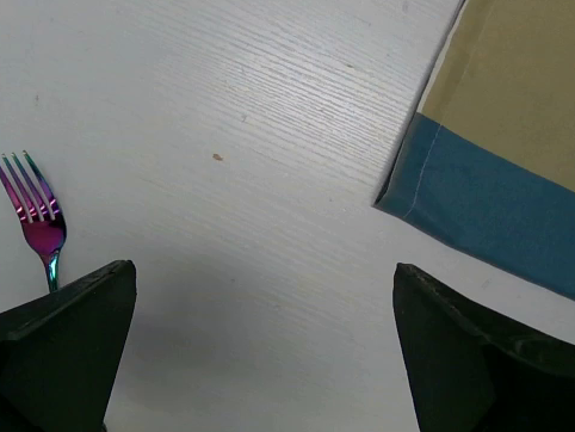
| forward distance from the gripper tips along the approach axis to the placemat @ (549, 61) | 19.2cm |
| fingertip approach distance the fork @ (35, 216) | 10.3cm |
| the placemat @ (549, 61) left-right relation to gripper | right |
| the fork @ (35, 216) horizontal offset from tool tip | left by 14.7cm |
